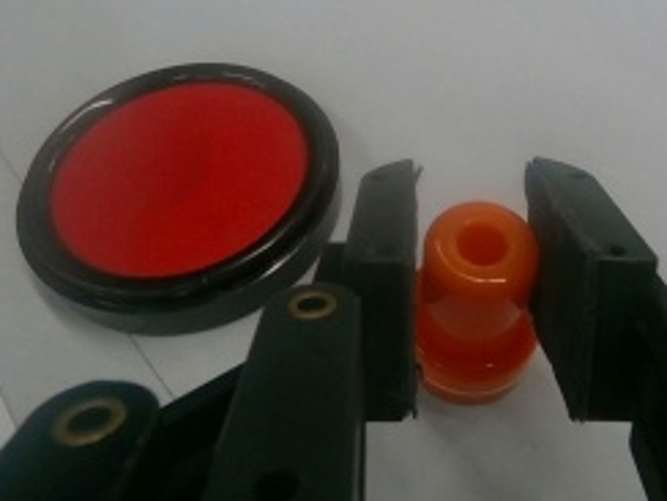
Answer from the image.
Q: If the camera faces along -z, as in OpenGL, which would have the smaller z coordinate, the orange bead at (479, 266) or the red disc?
1. the orange bead
2. the red disc
A: 2
Q: If the picture loses rows of pixels from its top, does the orange bead at (479, 266) outlast the red disc?
1. yes
2. no
A: 1
Q: Scanning the image column by column from left to right, which do you reach first, the red disc or the orange bead at (479, 266)?
1. the red disc
2. the orange bead
A: 1
Q: Sliding a ruler held flat across the picture from its top edge downward, which of the orange bead at (479, 266) or the red disc does the ruler reach first?
1. the orange bead
2. the red disc
A: 2
Q: Taking horizontal pixel position as a number rising toward the right, does the orange bead at (479, 266) score higher than the red disc?
1. no
2. yes
A: 2
Q: Towing the red disc and the orange bead at (479, 266) away from the lens together, is the orange bead at (479, 266) the trailing one?
1. yes
2. no
A: 1
